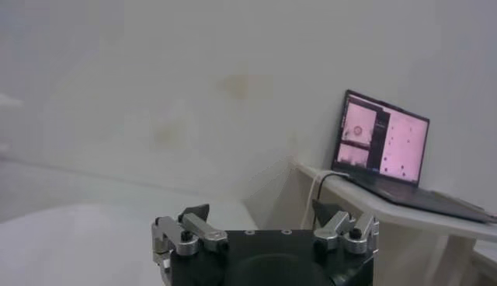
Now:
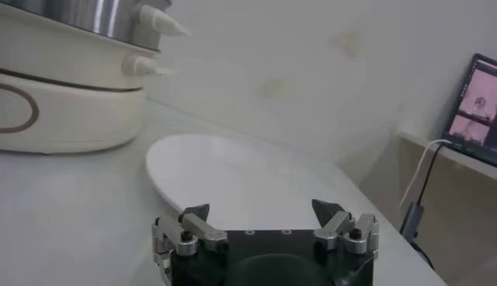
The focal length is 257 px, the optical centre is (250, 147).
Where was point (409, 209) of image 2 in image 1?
hidden
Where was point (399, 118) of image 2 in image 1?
[294, 151]
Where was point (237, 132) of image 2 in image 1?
[128, 185]
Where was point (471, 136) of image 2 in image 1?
[356, 160]
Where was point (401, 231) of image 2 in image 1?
hidden
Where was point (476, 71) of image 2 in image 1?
[350, 104]
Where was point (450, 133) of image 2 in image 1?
[338, 160]
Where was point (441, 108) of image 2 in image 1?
[328, 138]
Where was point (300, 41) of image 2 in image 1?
[186, 87]
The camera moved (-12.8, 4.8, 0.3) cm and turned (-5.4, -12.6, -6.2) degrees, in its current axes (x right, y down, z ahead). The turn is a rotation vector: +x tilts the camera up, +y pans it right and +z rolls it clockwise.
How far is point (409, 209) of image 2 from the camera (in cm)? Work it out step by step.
Same point in image 1: hidden, so can't triangulate
Estimated depth ≈ 56.4 cm
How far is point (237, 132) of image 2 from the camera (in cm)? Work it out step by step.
Same point in image 1: (128, 185)
Lens distortion: small
Corrected for the turn = (128, 185) rotated by (5.4, 12.6, 6.2) degrees = (190, 149)
Disparity in x = 190 − 237 = -47 px
Pixels from centre = 190 − 250 = -60 px
Depth = (focal length × move right − pixels from centre × move ahead) / disparity = (257 × (-12.8) − (-60) × 0.3) / (-47) = (-3289.6 − (-18)) / (-47) = -3271.6 / (-47) = 69.6 cm
